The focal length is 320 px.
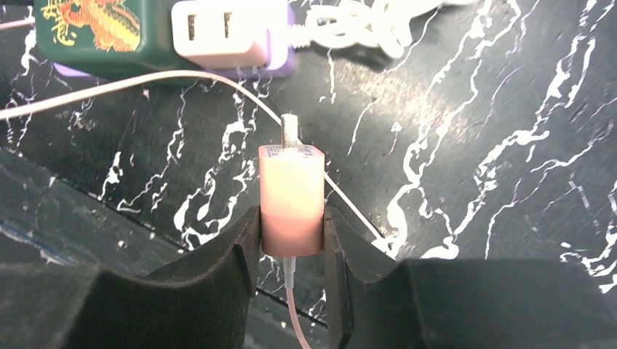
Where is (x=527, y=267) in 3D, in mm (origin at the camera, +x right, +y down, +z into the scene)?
(24, 10, 34)

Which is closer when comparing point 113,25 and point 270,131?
point 113,25

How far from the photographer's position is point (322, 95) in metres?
0.226

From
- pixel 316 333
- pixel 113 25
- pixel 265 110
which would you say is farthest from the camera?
pixel 316 333

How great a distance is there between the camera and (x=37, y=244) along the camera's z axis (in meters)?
0.270

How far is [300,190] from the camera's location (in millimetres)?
127

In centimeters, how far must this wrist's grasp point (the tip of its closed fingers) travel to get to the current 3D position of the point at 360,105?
11.1

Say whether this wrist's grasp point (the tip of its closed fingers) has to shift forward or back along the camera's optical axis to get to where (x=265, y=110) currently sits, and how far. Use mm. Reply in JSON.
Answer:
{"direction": "forward", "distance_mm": 82}

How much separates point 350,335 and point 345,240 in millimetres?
32

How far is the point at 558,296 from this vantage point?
0.032 metres

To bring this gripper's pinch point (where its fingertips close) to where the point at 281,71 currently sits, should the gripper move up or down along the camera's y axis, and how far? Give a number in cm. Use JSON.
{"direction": "up", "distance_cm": 8.8}

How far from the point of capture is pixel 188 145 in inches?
9.49

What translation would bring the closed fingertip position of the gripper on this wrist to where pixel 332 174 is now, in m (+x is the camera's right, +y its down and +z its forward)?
(0.025, -0.020, 0.086)

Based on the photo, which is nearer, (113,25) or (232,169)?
(113,25)

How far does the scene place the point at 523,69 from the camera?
21.0cm

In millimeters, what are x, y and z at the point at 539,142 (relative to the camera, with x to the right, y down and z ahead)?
(161, -24, 218)

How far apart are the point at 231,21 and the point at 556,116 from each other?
219 mm

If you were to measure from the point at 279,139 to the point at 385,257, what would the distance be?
163mm

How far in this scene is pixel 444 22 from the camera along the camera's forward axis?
21.0cm

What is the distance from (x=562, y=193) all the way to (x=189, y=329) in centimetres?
26.1

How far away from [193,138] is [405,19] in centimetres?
16.7

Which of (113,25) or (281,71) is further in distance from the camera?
(281,71)

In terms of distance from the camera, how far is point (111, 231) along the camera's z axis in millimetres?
264

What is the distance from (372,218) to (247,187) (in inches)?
3.87

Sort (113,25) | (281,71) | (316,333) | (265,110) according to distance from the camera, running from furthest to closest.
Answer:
(316,333) > (265,110) > (281,71) > (113,25)

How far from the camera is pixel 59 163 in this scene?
0.254m

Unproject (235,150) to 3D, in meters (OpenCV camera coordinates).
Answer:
(-0.056, -0.020, 0.239)
